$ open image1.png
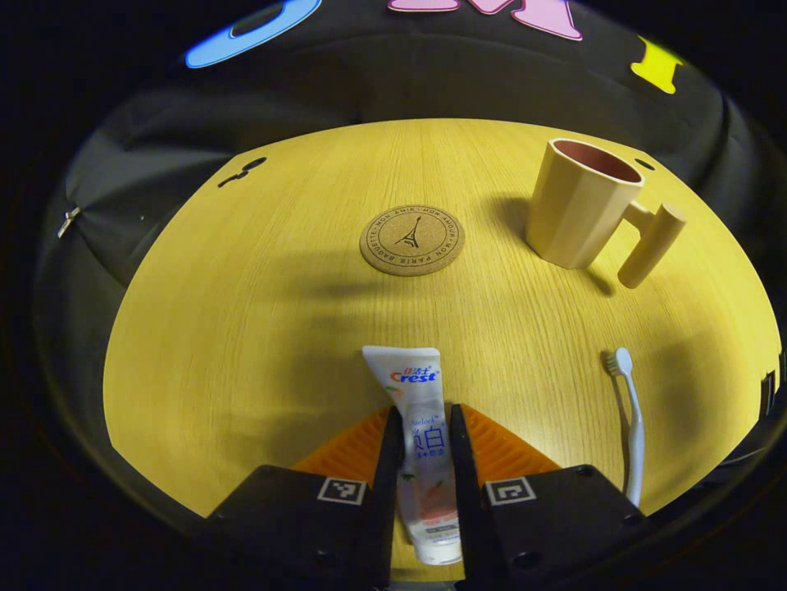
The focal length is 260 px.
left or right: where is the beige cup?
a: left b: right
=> b
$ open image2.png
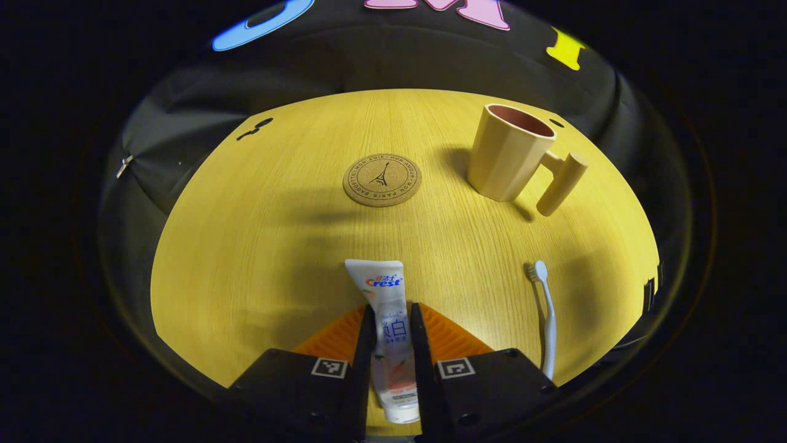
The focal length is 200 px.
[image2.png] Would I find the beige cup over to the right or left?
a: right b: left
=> a
